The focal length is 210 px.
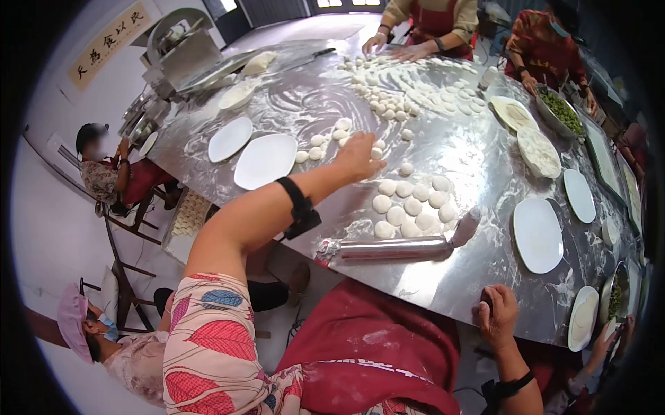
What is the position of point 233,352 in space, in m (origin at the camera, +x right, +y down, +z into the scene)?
(-0.085, 0.116, 0.133)

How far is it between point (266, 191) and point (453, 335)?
1.594 feet

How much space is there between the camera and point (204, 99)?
0.828 meters

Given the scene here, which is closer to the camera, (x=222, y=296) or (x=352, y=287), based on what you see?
(x=222, y=296)

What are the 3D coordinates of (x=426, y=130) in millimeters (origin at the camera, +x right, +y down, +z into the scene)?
(241, -222, 495)

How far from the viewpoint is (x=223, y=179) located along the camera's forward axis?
0.560m

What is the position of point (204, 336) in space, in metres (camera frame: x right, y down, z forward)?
(-0.108, 0.101, 0.127)

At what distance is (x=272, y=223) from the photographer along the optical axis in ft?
0.900

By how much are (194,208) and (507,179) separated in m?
1.289

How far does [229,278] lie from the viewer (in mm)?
194

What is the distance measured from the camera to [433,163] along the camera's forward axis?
1.490 ft

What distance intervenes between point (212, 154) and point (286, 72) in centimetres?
46.4

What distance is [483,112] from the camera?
49.0cm

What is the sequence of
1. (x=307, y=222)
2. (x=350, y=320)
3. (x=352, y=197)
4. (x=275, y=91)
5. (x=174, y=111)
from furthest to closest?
(x=174, y=111), (x=275, y=91), (x=352, y=197), (x=350, y=320), (x=307, y=222)

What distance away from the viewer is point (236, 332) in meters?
0.156

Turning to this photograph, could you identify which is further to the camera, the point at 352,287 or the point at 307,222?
the point at 352,287

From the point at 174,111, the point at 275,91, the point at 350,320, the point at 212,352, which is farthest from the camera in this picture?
the point at 174,111

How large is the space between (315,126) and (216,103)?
587 millimetres

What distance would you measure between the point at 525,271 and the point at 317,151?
0.586m

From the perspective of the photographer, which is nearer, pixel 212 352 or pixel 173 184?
pixel 212 352

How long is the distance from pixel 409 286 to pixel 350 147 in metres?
0.282

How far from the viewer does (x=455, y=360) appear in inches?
12.27

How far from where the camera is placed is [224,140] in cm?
59.4
